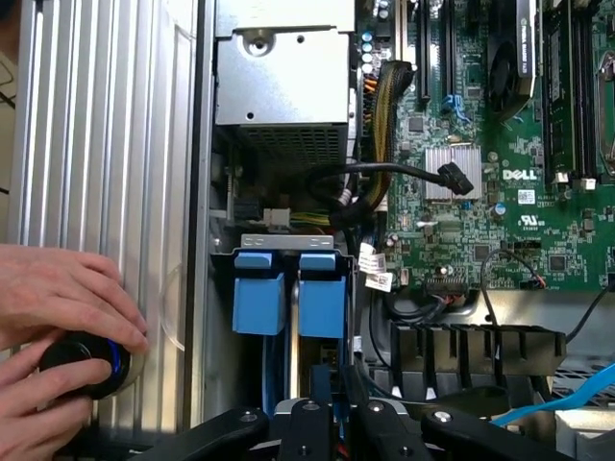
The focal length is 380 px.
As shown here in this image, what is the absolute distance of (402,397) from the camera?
8.84 inches

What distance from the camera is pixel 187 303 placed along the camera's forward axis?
0.168 metres

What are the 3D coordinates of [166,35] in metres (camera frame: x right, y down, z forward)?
(-0.138, -0.198, 0.370)

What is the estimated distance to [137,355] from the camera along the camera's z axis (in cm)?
33.9

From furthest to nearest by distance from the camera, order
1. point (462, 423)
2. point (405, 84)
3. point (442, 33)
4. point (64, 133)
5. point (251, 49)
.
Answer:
point (64, 133) > point (442, 33) > point (405, 84) > point (251, 49) > point (462, 423)

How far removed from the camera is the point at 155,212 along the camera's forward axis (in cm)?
35.8

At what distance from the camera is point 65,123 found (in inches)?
14.68

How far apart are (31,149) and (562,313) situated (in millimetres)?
513

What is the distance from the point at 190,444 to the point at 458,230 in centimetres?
27.1

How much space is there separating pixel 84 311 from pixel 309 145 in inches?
8.90

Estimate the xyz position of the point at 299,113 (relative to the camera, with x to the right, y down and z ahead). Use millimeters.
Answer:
(-3, -56, 175)

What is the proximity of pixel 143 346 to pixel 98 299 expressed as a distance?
0.058 m

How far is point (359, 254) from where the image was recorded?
25.4 centimetres

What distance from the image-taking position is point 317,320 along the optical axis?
176 mm

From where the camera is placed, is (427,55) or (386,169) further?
(427,55)

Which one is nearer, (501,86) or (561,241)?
(501,86)

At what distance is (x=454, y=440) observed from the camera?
0.095 meters

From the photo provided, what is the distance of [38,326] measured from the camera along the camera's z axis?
299mm

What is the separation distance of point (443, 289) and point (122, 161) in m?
0.316

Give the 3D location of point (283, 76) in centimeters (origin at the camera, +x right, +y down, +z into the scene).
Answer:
(-1.1, -7.4, 17.7)

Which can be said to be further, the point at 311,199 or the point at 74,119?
the point at 74,119

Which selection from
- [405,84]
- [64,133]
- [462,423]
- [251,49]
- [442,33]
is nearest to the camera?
[462,423]

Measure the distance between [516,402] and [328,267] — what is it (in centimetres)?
15.0
